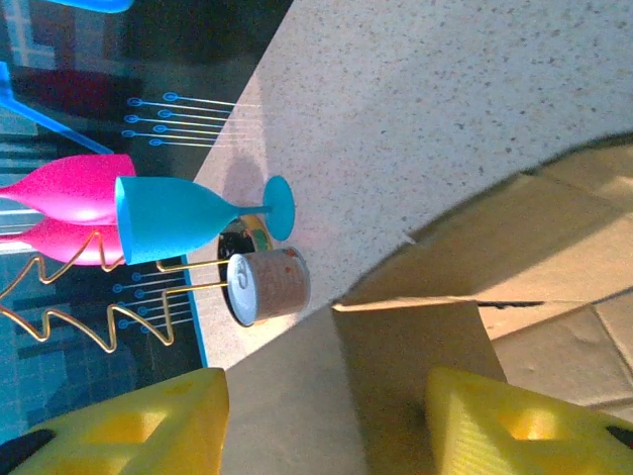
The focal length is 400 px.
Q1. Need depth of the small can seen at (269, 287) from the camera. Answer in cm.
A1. 39.4 cm

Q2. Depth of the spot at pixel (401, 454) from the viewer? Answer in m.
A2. 0.087 m

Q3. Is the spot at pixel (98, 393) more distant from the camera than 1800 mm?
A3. no

